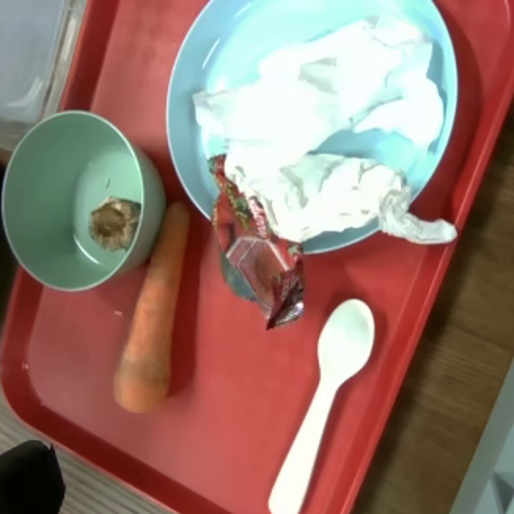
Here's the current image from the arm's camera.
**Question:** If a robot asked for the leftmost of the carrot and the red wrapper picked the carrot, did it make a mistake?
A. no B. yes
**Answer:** A. no

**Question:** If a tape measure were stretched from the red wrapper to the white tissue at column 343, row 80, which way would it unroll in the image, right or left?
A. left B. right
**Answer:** B. right

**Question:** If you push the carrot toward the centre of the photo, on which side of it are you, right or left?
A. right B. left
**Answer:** B. left

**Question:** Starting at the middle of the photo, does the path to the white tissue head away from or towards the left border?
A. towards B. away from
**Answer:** B. away from

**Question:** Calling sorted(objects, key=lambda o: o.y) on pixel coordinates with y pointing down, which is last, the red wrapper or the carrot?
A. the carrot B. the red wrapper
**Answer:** A. the carrot

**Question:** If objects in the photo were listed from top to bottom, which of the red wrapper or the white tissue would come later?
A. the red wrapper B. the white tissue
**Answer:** A. the red wrapper

